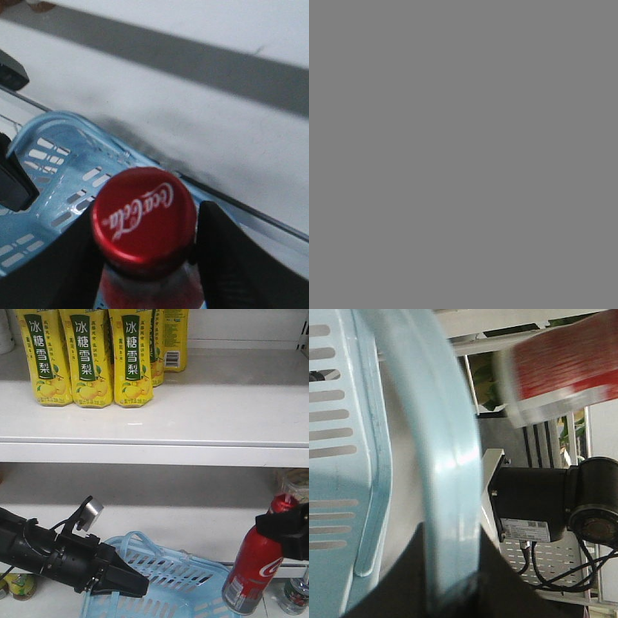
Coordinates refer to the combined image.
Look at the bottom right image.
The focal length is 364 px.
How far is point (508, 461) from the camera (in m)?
0.49
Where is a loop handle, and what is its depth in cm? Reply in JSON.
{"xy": [451, 463], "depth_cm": 7.3}
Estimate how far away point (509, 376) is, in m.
0.23
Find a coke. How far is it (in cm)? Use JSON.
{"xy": [606, 354], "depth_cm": 20.5}
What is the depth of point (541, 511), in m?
0.44
